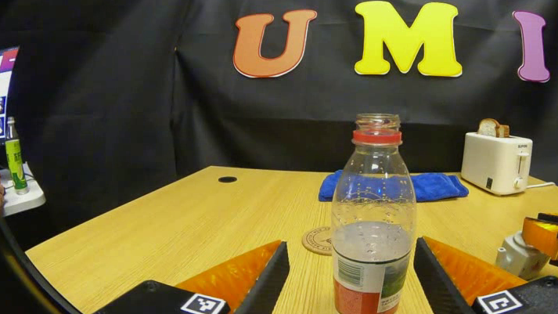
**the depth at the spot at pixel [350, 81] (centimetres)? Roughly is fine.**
66 centimetres, roughly.

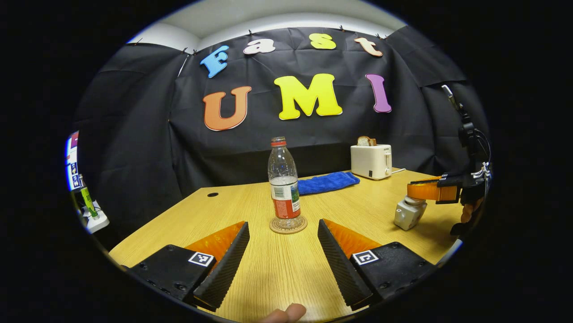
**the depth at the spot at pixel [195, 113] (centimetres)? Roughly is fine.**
66 centimetres, roughly.

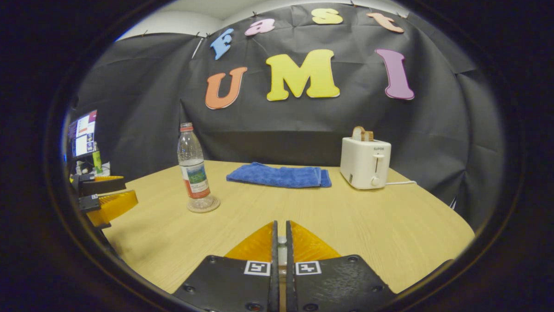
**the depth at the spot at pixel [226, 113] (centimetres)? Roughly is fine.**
75 centimetres, roughly.

